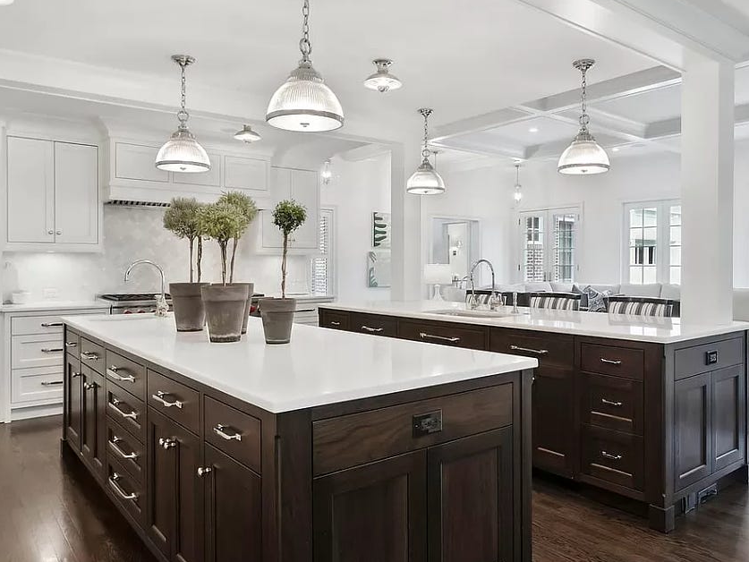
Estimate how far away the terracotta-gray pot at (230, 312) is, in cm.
277.1
